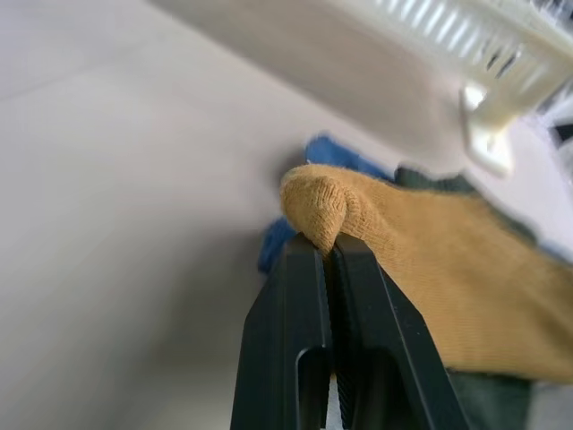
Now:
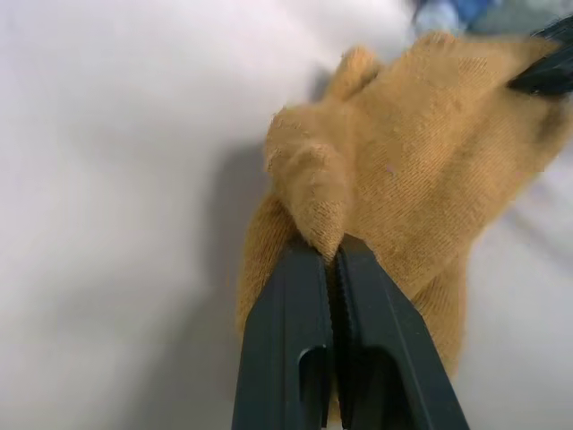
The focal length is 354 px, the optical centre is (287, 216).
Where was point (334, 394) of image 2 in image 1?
on the gripper
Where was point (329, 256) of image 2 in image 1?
moved
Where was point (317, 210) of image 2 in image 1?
moved
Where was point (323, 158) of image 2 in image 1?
moved
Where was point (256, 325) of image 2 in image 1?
on the gripper
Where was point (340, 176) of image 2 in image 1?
moved
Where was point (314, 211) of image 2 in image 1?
moved
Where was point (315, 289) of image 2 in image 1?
on the gripper
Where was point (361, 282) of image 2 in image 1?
on the gripper
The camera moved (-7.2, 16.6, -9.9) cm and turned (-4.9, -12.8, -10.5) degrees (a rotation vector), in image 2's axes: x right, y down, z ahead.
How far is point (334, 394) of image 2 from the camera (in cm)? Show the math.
In image 1: it moves with the camera, so can't triangulate
Depth ≈ 7.1 cm
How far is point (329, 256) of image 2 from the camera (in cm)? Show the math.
In image 1: it moved, so can't triangulate
Depth ≈ 7.8 cm
